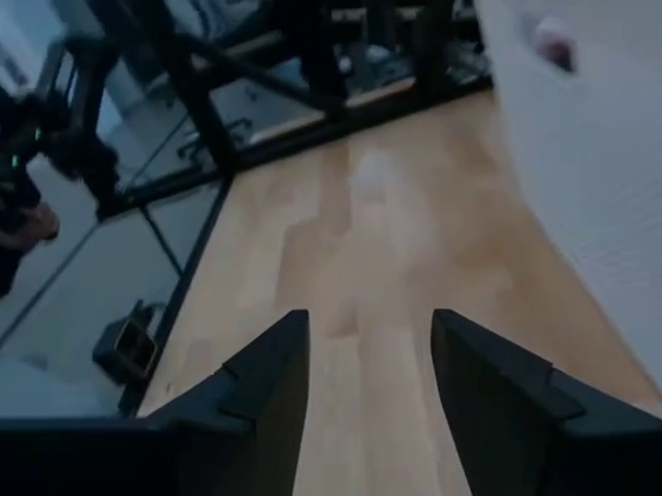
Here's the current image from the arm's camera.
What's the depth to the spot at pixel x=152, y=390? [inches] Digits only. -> 15.9
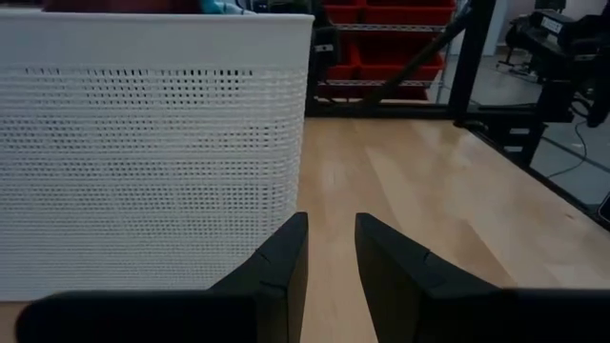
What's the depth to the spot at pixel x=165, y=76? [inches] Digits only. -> 6.2
